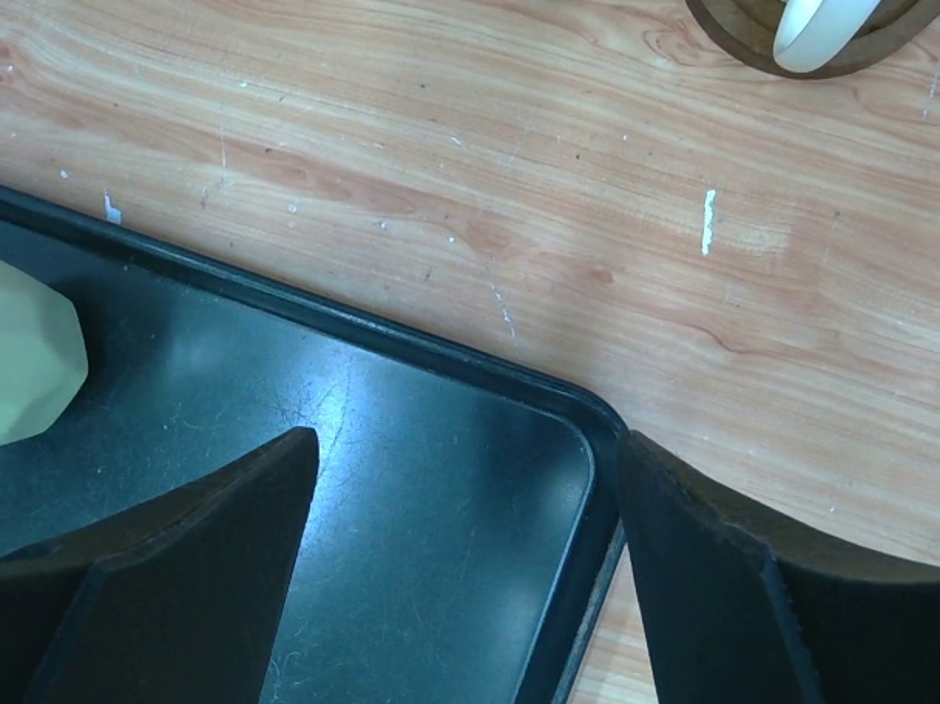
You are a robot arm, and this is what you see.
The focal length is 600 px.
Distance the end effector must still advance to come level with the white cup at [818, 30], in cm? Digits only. 10.9
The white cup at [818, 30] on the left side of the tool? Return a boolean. False
